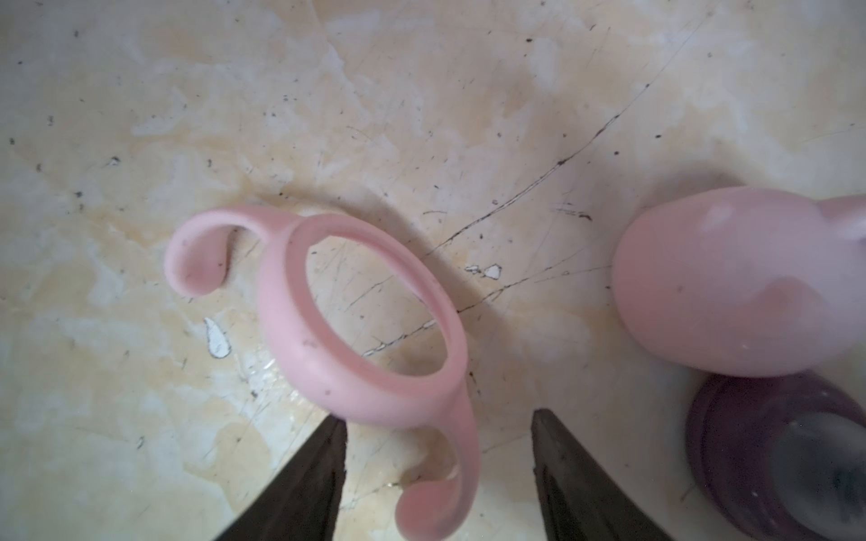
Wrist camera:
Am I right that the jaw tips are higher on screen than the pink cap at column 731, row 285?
No.

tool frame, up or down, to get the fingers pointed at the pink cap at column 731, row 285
The gripper should go up.

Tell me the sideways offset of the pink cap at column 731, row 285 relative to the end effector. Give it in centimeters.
That's 9 centimeters right.

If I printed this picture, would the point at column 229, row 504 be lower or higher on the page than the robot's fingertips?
In the picture, the point at column 229, row 504 appears lower than the robot's fingertips.

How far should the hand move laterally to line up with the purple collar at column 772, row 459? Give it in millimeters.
Estimate: 124 millimeters right.

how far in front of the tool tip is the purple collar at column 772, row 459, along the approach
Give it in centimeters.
1 centimeter from the fingertips.

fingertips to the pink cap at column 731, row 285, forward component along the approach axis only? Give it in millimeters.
Approximately 19 millimeters.

